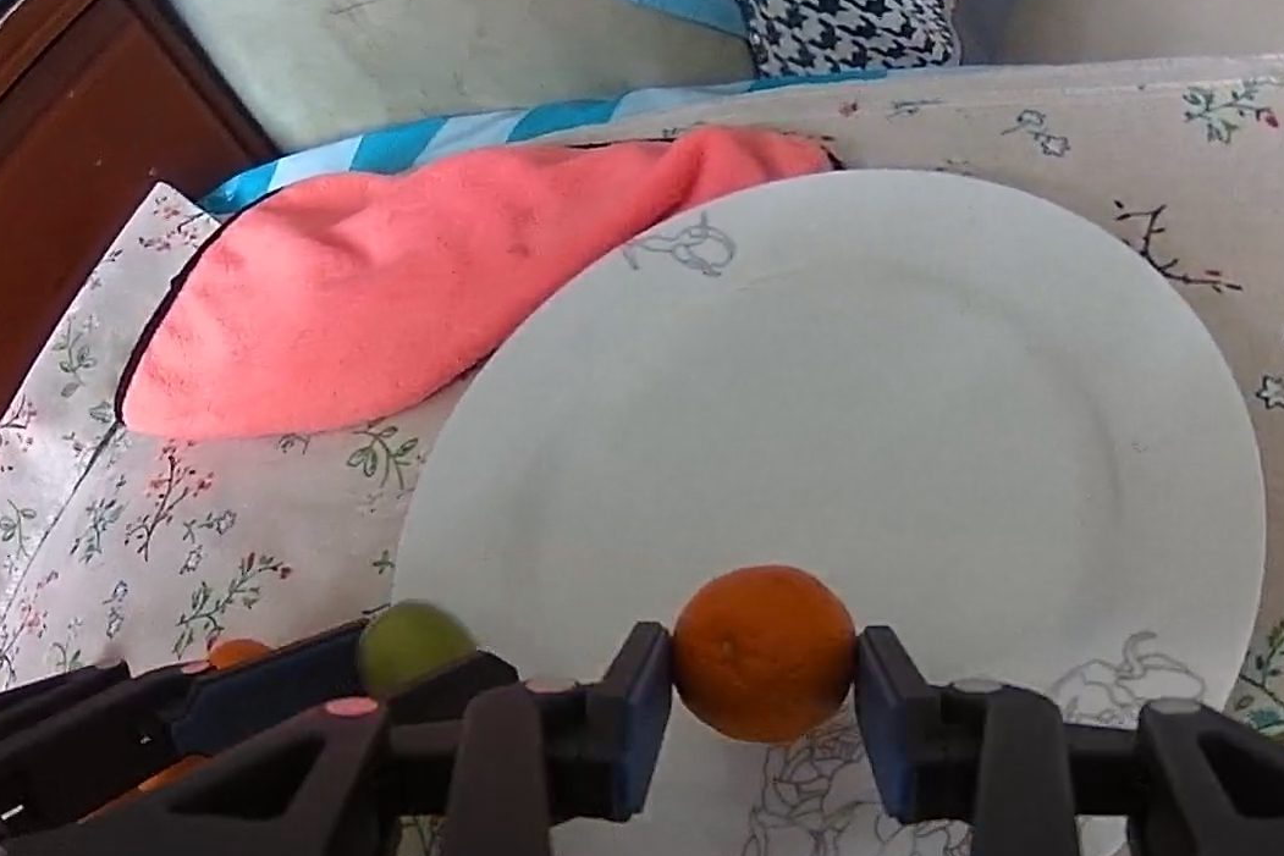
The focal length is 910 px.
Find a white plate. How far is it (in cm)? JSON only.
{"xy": [922, 390], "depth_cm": 21.9}
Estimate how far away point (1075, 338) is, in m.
0.206
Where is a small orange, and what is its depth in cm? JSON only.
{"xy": [766, 638], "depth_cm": 13.4}
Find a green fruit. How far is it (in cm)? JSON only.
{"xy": [413, 638], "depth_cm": 18.5}
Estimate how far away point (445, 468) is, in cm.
24.0
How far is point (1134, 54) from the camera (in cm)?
76.7
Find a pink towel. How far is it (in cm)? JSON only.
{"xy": [345, 296], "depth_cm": 29.3}
